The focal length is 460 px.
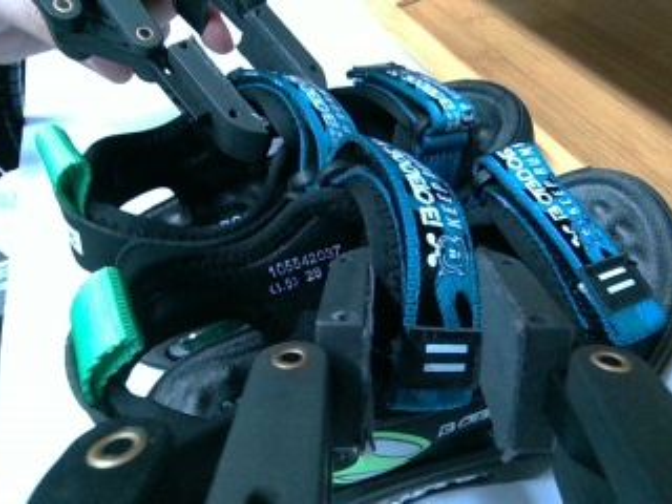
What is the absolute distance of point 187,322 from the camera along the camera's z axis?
0.436 feet

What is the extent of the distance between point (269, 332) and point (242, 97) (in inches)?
3.36

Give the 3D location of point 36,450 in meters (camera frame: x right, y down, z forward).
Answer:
(-0.112, 0.075, 0.182)

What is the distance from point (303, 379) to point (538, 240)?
0.085 m

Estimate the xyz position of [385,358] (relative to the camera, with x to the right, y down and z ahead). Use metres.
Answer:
(0.010, 0.021, 0.091)

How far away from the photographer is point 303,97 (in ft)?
0.475

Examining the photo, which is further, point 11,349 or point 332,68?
point 332,68

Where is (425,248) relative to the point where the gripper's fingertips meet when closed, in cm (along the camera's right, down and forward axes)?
(0.0, -0.7, -1.6)

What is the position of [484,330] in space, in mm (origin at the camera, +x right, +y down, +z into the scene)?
(29, 15, 86)

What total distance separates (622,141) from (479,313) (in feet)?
0.548

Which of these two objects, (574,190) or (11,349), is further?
(11,349)

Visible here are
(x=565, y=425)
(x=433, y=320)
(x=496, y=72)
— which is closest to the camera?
(x=565, y=425)

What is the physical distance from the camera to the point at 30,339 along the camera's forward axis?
0.711 ft

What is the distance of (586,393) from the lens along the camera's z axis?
0.058m

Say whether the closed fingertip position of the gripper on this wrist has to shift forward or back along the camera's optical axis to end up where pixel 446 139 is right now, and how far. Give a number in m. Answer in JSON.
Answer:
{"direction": "forward", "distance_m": 0.049}

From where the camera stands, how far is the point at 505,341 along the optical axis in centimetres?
7.3

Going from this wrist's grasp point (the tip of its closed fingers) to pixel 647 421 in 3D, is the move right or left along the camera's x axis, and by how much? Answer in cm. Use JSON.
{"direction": "right", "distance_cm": 1.8}

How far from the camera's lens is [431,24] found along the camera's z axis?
298 mm

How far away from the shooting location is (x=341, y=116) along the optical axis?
0.144m

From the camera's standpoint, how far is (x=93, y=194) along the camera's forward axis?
0.135m

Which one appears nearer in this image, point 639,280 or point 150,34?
point 639,280

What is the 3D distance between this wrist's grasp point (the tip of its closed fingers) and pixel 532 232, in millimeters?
38

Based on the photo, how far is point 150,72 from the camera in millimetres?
152

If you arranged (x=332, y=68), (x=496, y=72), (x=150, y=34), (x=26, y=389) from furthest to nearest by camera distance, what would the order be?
(x=332, y=68), (x=496, y=72), (x=26, y=389), (x=150, y=34)

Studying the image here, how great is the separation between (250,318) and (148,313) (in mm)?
29
